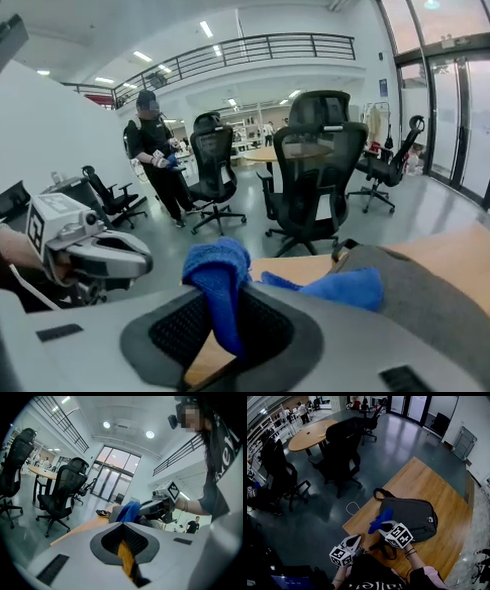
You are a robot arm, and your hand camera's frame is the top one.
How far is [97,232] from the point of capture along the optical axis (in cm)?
15.6

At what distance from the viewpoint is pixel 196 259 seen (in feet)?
0.318

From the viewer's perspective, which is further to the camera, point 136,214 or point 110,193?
point 136,214

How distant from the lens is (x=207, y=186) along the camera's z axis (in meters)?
1.429

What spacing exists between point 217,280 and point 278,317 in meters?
0.044

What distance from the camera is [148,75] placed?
359.4 cm

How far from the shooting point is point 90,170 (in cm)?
156.3

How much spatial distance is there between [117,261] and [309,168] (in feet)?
2.896

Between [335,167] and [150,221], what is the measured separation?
8.278 feet

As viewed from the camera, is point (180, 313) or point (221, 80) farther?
point (221, 80)

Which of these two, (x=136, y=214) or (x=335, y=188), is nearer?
(x=335, y=188)

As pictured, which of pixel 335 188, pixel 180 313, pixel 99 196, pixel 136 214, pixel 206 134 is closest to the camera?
pixel 180 313

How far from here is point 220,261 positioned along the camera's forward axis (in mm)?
94

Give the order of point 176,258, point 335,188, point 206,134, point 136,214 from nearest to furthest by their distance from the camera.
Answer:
1. point 335,188
2. point 206,134
3. point 176,258
4. point 136,214

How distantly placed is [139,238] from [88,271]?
7.083ft

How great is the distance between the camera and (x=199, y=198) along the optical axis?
1483 mm

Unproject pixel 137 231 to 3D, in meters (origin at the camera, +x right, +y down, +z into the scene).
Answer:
(-1.620, 0.538, 1.934)

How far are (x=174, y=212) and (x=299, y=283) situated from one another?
1.928 metres

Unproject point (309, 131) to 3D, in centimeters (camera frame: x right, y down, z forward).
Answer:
(30.3, -30.0, 67.2)

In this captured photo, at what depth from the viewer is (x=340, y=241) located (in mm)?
1335

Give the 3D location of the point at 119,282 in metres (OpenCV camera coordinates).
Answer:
(-0.167, 0.118, 0.146)

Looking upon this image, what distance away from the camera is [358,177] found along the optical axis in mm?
2545

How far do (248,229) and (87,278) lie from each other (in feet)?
5.410
